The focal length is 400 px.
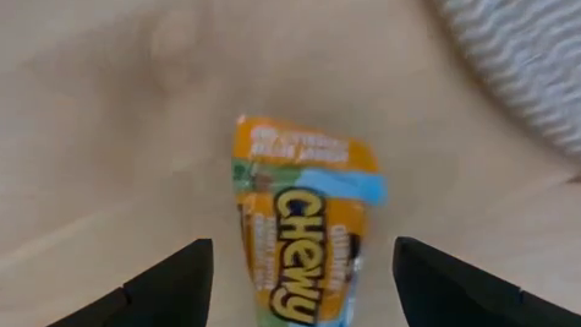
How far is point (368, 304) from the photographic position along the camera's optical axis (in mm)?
126

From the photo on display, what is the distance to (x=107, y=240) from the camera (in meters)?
0.117

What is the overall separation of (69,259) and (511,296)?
11.8 cm

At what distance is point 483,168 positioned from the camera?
0.118m

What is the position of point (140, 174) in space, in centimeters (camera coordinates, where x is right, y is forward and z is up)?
(-4.4, 11.3, -0.3)

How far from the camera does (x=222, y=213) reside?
11.7 cm

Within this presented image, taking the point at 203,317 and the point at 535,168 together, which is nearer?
the point at 203,317

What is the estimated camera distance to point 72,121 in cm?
10.9

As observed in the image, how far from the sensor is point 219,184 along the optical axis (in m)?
0.115

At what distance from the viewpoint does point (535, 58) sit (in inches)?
4.18

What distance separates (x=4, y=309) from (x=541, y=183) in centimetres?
17.2

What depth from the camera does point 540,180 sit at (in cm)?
12.0

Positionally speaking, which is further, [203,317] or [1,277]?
[1,277]

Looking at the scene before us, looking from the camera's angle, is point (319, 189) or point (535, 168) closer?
point (319, 189)

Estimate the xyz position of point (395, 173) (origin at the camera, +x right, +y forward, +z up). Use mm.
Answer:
(30, 117, -3)

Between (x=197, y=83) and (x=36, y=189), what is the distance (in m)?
0.059

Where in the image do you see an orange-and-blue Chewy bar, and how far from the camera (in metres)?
(296,255), 0.099 metres
